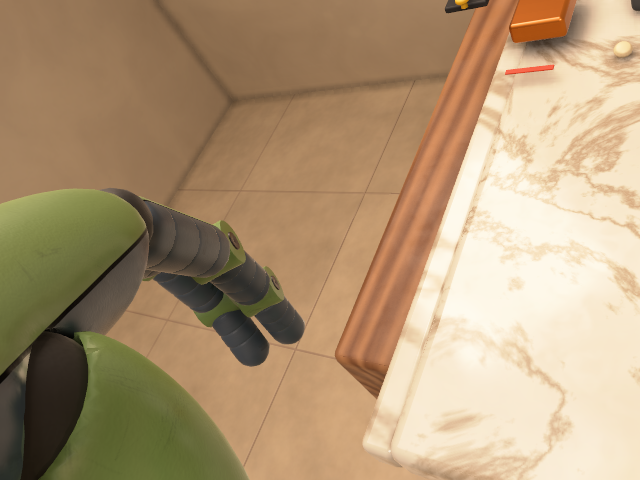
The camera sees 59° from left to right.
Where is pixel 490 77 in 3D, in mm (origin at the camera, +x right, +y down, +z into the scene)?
(258, -246, 860)

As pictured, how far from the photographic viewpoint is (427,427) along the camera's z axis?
0.53 metres

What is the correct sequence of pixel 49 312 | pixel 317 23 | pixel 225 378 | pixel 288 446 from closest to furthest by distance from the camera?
pixel 49 312
pixel 288 446
pixel 225 378
pixel 317 23

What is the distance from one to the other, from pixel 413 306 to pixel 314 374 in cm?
106.6

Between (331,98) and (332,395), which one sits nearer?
(332,395)

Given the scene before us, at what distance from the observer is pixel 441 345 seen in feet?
1.87

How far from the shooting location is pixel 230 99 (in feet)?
9.14

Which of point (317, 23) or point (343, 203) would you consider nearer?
point (343, 203)

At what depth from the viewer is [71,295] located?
85mm

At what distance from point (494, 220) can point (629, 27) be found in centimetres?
31.5

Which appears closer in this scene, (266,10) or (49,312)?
(49,312)

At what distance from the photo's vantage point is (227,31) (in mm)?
2397

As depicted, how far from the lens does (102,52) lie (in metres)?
2.22

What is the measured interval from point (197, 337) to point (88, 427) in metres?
1.94

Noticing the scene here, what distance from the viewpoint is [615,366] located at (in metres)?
0.48

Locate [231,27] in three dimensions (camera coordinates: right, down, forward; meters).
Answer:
(-0.368, -0.884, 2.367)

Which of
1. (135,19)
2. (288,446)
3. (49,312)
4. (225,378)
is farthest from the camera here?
(135,19)

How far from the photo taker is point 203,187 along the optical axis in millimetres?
2476

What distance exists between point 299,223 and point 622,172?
4.936ft

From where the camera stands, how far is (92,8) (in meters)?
2.18

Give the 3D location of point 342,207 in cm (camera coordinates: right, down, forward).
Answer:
(7.8, -11.3, 198.5)

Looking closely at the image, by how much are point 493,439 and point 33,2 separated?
84.67 inches

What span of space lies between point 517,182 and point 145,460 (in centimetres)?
62.7
